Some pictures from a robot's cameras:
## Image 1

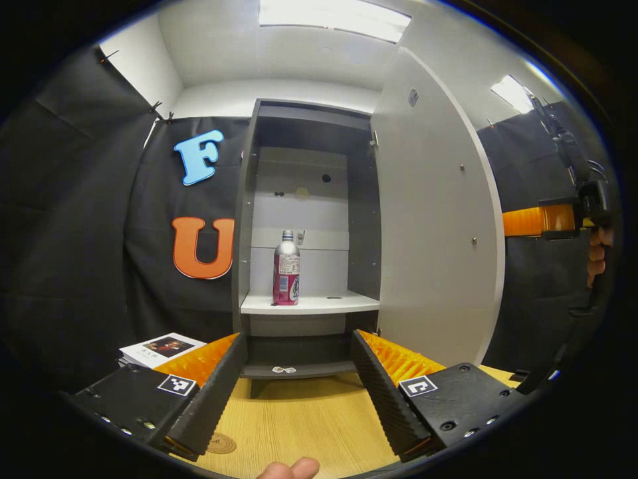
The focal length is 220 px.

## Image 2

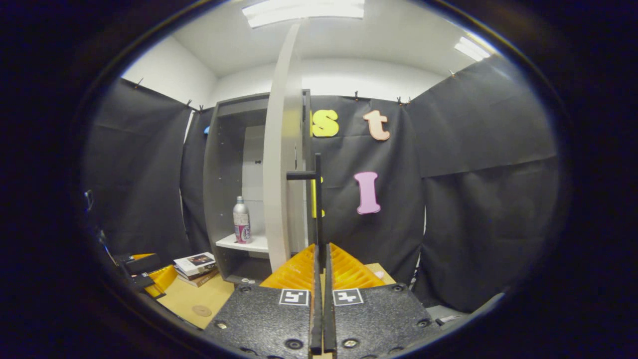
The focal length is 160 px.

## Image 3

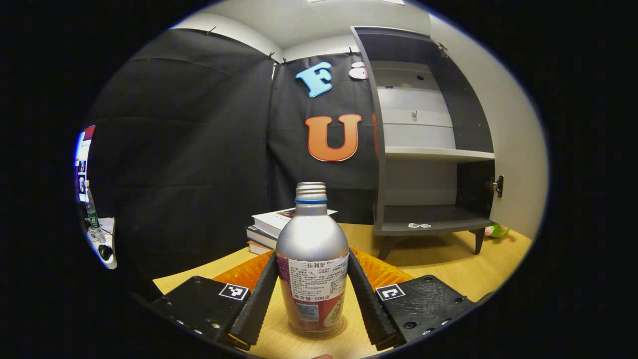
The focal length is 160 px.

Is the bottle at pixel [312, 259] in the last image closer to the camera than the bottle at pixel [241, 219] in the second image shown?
Yep.
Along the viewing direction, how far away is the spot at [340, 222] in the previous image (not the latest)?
101.2 cm.
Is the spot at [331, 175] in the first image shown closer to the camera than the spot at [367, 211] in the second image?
Yep.
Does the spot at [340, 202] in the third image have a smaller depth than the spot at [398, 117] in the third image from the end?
Nope.
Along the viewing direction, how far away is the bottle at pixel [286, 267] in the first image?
47.2 cm.
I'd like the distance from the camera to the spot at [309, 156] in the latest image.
81.4 cm.
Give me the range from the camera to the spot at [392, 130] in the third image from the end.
44.7 cm.
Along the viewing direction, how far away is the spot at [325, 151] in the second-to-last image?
107.6 cm.
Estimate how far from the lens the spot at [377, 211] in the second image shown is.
101.9 cm.
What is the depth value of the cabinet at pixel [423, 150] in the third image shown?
26.7 cm.
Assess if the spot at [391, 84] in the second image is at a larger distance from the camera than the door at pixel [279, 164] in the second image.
Yep.
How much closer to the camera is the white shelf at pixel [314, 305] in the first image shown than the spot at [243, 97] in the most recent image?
27.5 cm.
